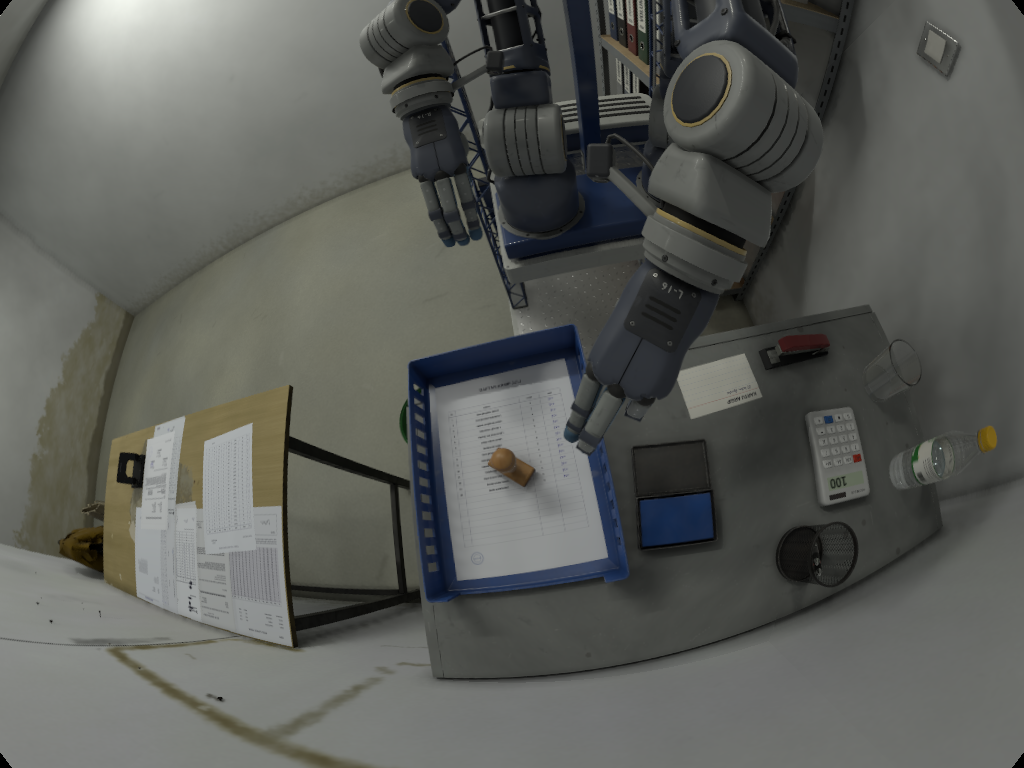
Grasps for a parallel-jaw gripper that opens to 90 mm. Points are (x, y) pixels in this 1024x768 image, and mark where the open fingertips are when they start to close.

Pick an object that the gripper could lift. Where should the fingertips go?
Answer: [[792, 331], [805, 365]]

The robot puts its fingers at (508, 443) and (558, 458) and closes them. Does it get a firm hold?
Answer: No

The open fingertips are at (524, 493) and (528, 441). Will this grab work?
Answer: No

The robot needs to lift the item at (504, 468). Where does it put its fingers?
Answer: [[494, 478], [519, 448]]

